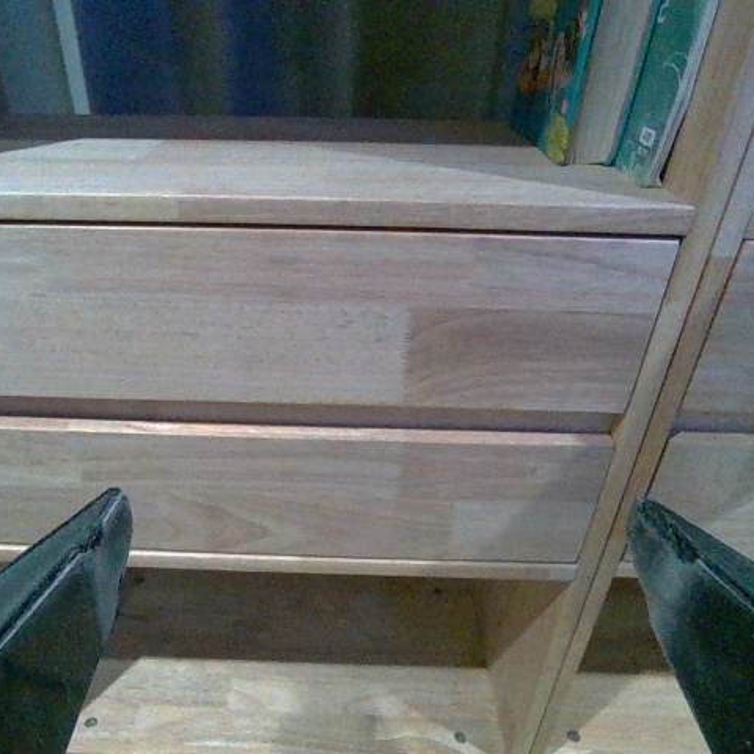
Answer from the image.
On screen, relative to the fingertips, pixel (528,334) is higher.
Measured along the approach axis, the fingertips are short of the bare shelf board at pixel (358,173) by 37.8 cm.
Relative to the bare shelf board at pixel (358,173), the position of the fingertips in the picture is lower.
